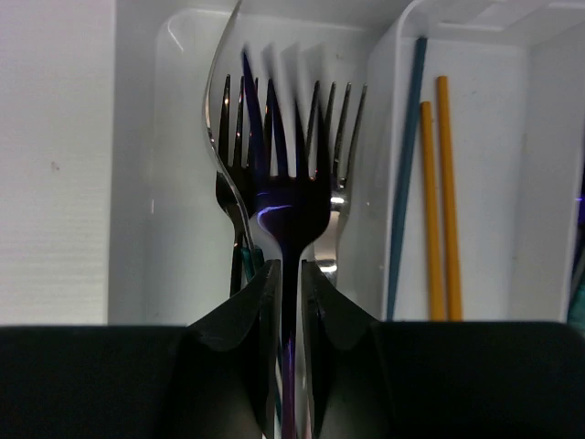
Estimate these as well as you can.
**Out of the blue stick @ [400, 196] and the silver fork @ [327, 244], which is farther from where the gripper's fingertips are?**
blue stick

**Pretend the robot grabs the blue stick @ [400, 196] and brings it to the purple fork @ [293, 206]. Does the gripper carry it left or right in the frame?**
left

